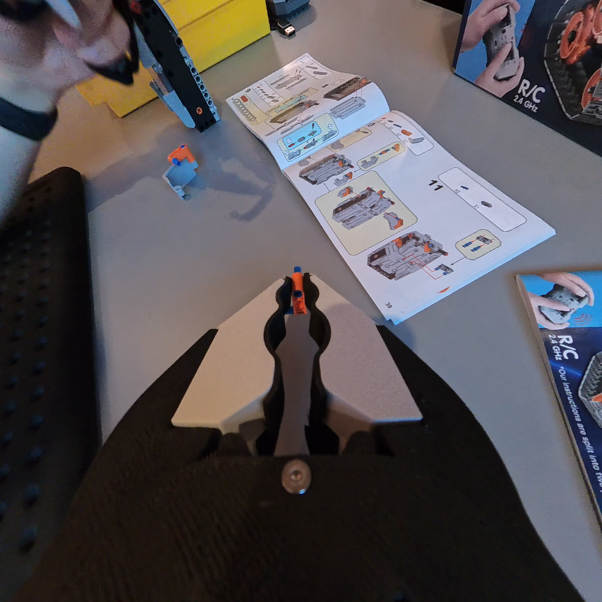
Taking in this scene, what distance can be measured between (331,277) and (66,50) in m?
0.24

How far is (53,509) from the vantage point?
0.15 metres

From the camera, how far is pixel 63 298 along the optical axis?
0.22 m

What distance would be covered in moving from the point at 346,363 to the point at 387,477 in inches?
1.34

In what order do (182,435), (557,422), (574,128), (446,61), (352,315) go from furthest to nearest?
(446,61) → (574,128) → (557,422) → (352,315) → (182,435)

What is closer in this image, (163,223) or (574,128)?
(574,128)

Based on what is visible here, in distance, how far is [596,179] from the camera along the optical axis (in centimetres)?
17.7

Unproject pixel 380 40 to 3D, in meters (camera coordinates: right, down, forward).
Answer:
(0.098, -0.322, 0.312)

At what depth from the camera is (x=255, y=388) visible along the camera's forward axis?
72 millimetres

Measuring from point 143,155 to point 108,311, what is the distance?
22.0 cm

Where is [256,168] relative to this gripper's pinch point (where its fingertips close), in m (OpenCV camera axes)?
(-0.046, -0.127, 0.113)

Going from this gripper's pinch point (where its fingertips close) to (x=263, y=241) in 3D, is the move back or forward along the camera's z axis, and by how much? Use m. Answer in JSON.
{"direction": "forward", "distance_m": 0.071}

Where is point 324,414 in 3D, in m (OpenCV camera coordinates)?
(0.007, 0.033, 0.073)

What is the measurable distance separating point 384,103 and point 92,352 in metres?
0.35

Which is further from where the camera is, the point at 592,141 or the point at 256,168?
the point at 256,168

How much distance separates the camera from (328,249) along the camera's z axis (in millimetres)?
205

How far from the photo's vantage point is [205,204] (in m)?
0.26

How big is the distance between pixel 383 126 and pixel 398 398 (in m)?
0.26

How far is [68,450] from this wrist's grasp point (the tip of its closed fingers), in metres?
0.19

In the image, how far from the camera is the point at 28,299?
0.23 m

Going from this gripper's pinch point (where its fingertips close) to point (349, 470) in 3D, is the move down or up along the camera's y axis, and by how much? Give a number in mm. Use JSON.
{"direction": "down", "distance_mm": 47}

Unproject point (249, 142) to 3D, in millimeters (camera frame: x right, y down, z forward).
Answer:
(-59, -181, 287)

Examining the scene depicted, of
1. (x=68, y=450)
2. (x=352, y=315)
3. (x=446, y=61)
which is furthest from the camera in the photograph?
(x=446, y=61)

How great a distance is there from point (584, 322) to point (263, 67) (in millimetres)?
445

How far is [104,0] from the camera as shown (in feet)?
0.50

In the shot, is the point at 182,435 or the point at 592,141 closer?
the point at 182,435

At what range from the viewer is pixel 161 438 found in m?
0.06
